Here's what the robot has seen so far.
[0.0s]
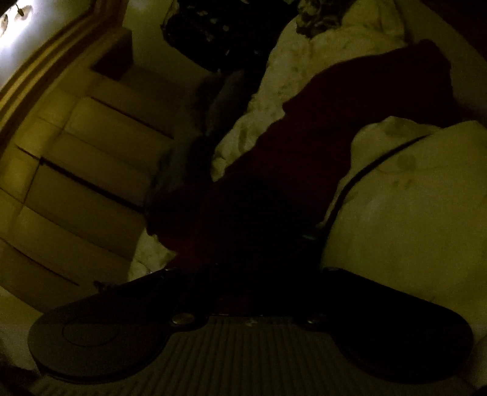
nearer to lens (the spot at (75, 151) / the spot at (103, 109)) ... The spot at (75, 151).
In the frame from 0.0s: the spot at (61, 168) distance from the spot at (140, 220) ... 0.84 meters.
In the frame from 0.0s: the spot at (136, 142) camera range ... 1.83 meters.
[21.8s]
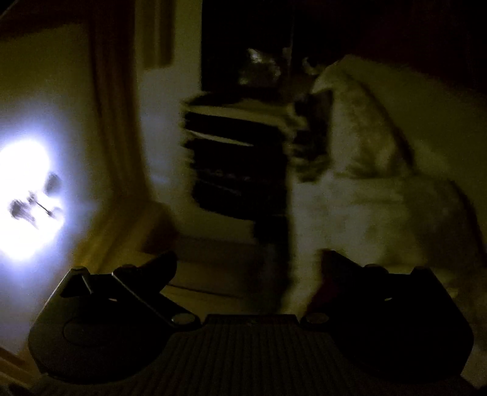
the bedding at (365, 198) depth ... 0.29 meters.
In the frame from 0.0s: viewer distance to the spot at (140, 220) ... 1.73 meters.
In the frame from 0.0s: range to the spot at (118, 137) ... 1.74 meters.
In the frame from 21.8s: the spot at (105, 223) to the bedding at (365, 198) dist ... 2.82 meters.
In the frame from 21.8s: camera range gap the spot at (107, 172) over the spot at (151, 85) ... 0.30 meters.
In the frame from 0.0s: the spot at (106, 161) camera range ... 1.64 meters.
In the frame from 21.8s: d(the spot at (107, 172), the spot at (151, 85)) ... 1.13 meters.
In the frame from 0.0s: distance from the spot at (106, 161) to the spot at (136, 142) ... 0.34 meters.
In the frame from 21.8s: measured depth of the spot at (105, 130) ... 2.08 meters.
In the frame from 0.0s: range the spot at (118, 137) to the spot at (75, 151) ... 0.42 meters.
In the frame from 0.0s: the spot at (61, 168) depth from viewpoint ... 1.39 meters.
